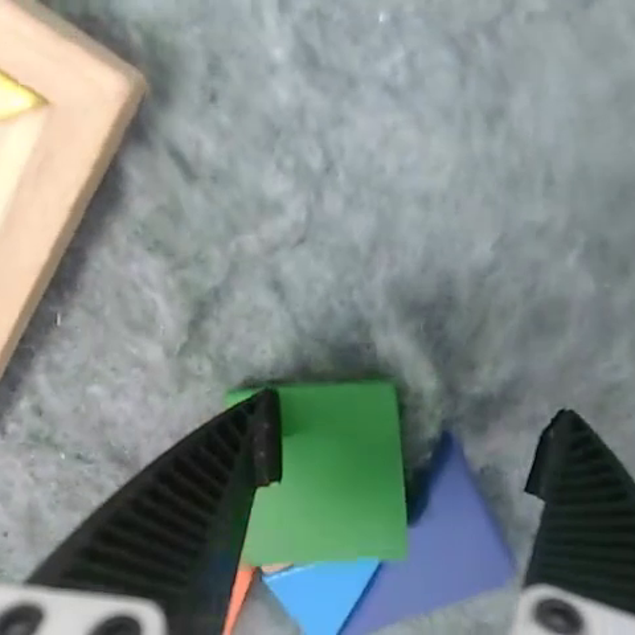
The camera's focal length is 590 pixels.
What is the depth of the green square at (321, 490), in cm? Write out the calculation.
Physical span ~ 3.8 cm
Edge pixels: (317, 385), (325, 559)
Span in the image = sqrt((325 - 317)**2 + (559 - 385)**2) = 174 px
Distance from the camera = focal length * physical span / span in the image = 590 * 3.8 / 174 = 12.9 cm
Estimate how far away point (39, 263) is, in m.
0.108
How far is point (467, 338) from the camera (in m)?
0.122
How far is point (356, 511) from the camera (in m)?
0.125
